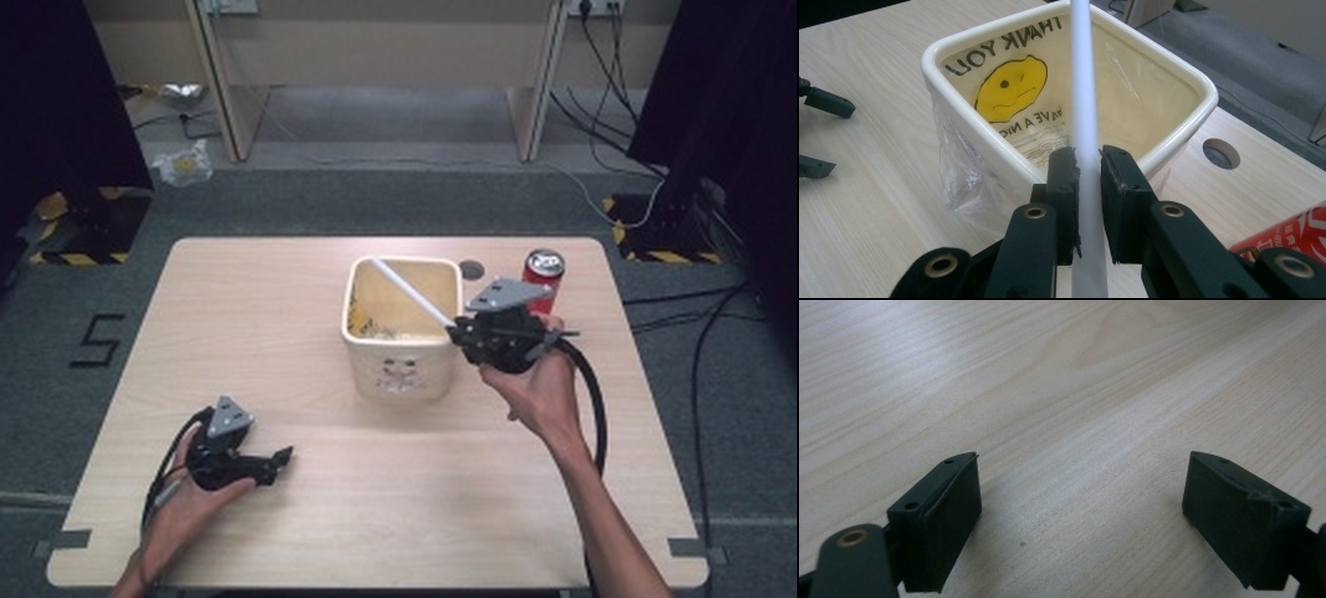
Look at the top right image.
Which is nearer in depth, the can at (1290, 238) or pixel (1040, 53)? Answer in a sentence.
Answer: From the camera's viewpoint, the closer of the can at (1290, 238) and pixel (1040, 53) is the can at (1290, 238).
Who's farther from the camera here, pixel (1304, 207) or the straw at (1082, 93)? Answer in a sentence.
Answer: For pixel (1304, 207) versus the straw at (1082, 93), the deeper object is pixel (1304, 207).
Range to pixel (919, 157)? Use metres. Answer in a sentence.
Answer: Relative to the camera, pixel (919, 157) sits at a depth of 0.296m.
